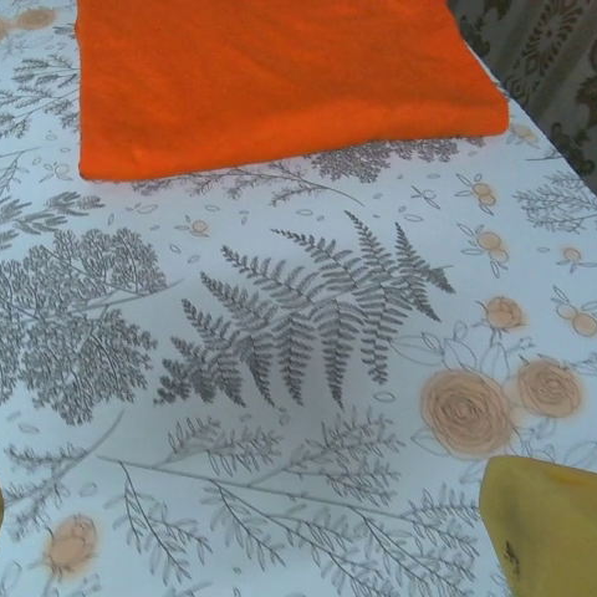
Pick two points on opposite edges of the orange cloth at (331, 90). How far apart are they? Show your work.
Physical size ≈ 25.4 cm
Opposite edges: (81, 90), (498, 90)
Size in pixels = 498 − 81 = 417 px
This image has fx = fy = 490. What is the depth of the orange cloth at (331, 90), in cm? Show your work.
Distance from the camera = focal length × physical size / size in pixels = 490 × 25.4 / 417 = 29.8 cm
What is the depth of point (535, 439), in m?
0.207
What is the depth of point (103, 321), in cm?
23.7
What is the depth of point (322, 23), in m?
0.327
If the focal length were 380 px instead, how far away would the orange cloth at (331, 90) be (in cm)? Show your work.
Distance from the camera = focal length × physical size / size in pixels = 380 × 25.4 / 417 = 23.1 cm
